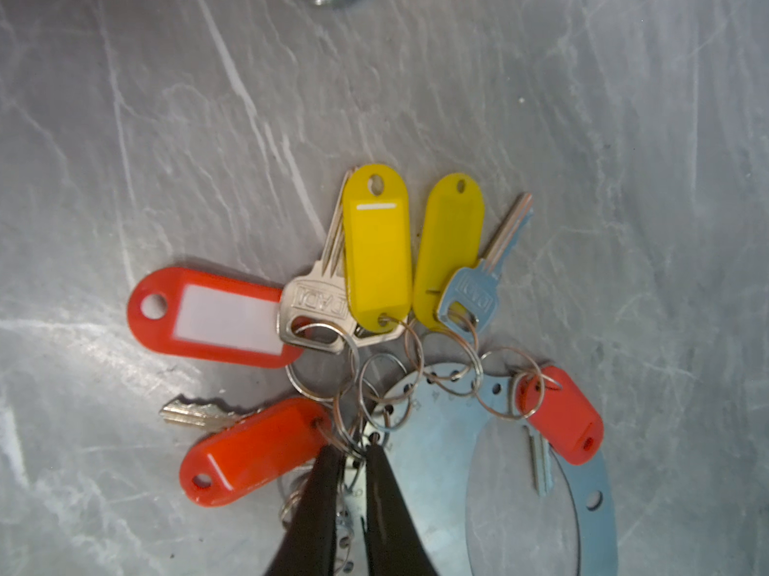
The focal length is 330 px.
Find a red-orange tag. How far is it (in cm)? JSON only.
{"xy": [240, 459], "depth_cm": 9.9}
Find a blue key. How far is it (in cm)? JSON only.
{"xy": [471, 286], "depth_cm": 11.2}
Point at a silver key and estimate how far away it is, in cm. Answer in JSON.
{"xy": [182, 410], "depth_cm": 10.0}
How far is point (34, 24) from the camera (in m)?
0.081
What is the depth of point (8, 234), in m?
0.085
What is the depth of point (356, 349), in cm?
10.7
